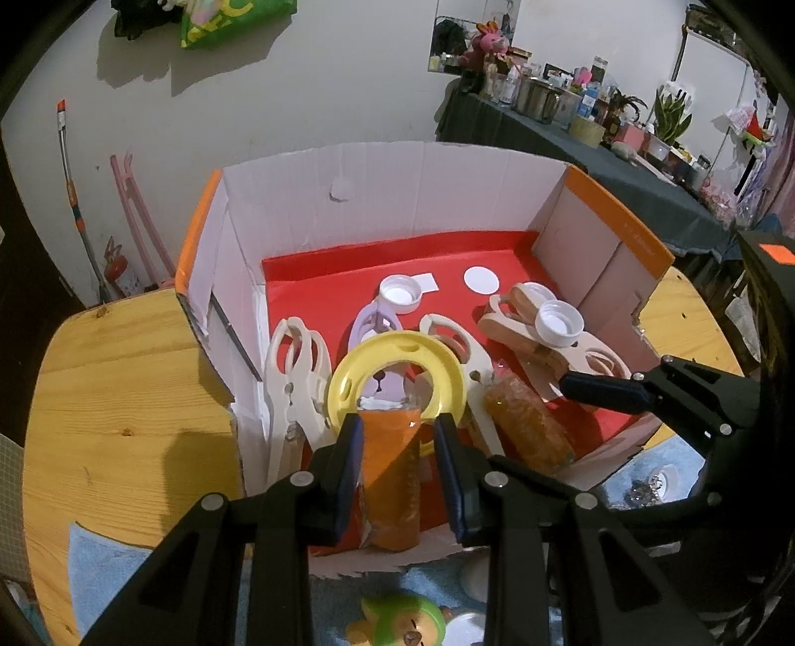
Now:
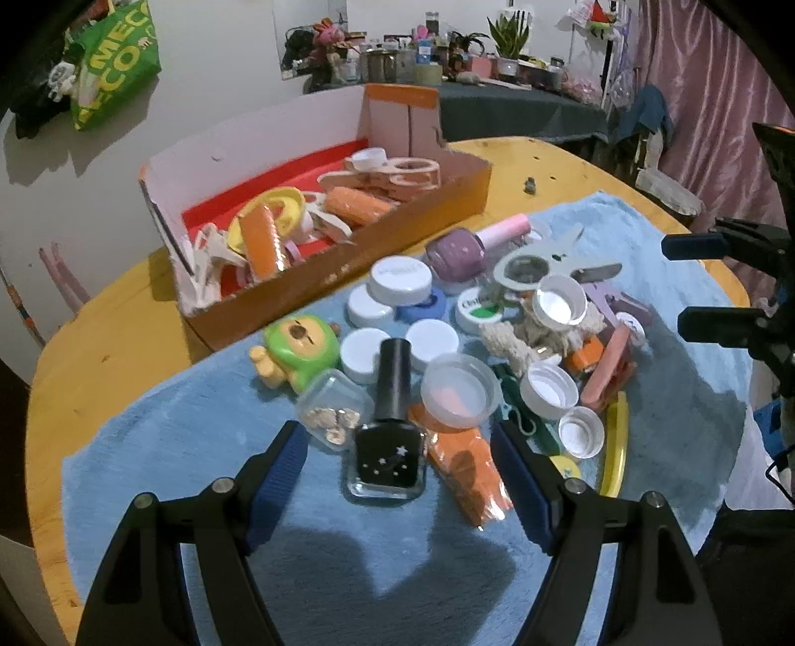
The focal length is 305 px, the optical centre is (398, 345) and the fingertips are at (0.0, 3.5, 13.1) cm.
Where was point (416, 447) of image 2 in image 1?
out of view
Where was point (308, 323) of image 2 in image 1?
[426, 626]
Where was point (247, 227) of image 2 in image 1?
[373, 435]
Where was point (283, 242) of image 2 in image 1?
[419, 477]
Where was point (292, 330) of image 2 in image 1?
[407, 636]
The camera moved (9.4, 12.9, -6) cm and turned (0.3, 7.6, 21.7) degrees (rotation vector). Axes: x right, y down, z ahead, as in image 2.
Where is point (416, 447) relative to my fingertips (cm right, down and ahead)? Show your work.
In image 1: out of view, so can't triangulate
Depth ≈ 12.6 cm
Right of the camera ≈ 0.8 cm
Down from the camera ≈ 4.4 cm
Offset = (right, down, depth) − fingertips = (0.8, 4.4, 12.6) − (0.0, 3.5, 13.1) = (0.8, 0.9, -0.5) cm
Between the fingers? yes
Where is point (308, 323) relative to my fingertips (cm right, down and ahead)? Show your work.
In image 1: (426, 626)
Lens distortion: too large to triangulate
Depth ≈ 15.6 cm
Right of the camera = (x − centre x) × depth / focal length = (308 − 398) × 15.6 / 305 = -4.6 cm
Down from the camera = (y − centre y) × depth / focal length = (323 − 345) × 15.6 / 305 = -1.1 cm
Offset = (right, down, depth) − fingertips = (-4.6, -1.1, 15.6) − (0.0, 3.5, 13.1) = (-4.6, -4.6, 2.5) cm
Between the fingers? no
